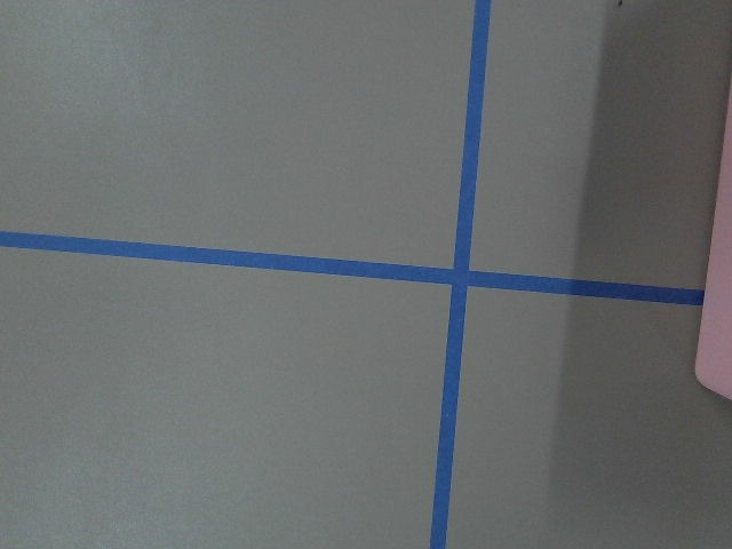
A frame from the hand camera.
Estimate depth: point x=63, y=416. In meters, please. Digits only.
0.35
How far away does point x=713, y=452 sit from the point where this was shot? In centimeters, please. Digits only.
33
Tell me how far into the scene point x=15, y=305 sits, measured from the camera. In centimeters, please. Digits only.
35
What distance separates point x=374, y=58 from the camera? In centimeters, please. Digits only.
34
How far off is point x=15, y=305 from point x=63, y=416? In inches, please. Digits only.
3
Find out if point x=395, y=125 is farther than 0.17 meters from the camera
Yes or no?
yes
